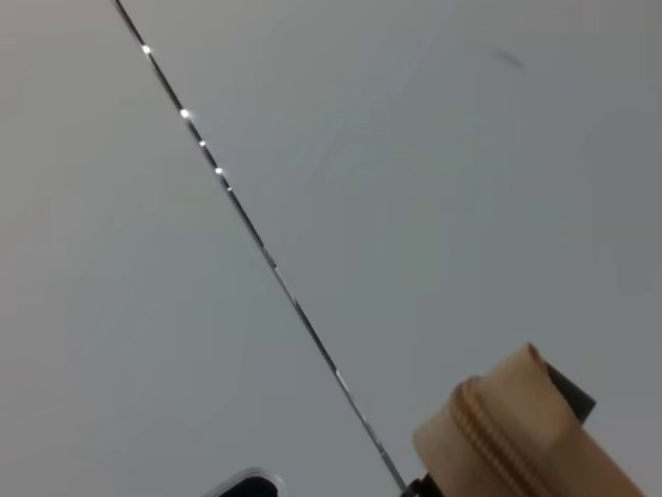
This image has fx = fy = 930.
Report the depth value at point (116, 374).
Approx. 68.3 cm.
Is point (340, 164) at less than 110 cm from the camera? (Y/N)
Y.
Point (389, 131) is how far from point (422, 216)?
Approx. 6.8 cm.
